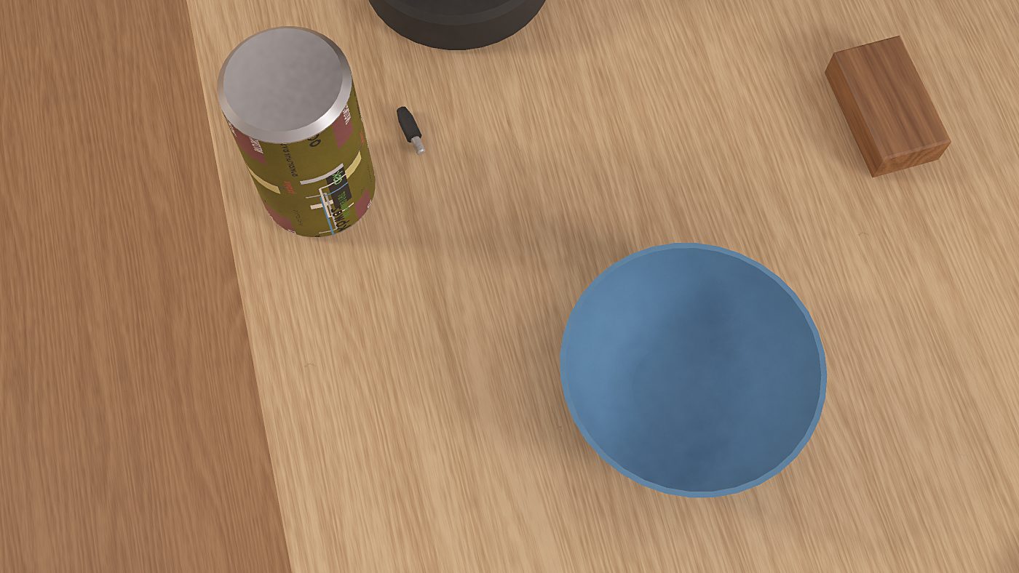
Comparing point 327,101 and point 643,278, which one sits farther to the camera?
point 643,278

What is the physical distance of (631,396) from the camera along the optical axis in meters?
0.65

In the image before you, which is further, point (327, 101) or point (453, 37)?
point (453, 37)

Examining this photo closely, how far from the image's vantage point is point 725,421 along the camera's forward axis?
25.20 inches

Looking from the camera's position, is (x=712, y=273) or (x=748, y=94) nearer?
(x=712, y=273)

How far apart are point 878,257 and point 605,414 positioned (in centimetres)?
18.7

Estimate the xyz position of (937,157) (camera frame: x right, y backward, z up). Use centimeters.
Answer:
(25.0, -69.7, 7.6)

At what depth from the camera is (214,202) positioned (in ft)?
5.60

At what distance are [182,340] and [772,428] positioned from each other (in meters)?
1.17

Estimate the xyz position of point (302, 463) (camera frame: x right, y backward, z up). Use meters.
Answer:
(-0.110, -0.636, -0.095)

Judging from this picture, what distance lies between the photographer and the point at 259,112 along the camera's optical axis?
574 mm

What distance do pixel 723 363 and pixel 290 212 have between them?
0.25 m

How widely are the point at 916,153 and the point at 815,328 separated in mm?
140

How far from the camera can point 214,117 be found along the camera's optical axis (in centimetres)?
71.1

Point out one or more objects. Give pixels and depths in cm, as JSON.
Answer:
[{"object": "can", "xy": [299, 129], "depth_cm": 57.1}, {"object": "plug", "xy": [410, 129], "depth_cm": 69.8}]

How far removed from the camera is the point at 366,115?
0.71 meters

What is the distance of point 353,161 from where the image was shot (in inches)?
24.65

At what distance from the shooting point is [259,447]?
1578 mm
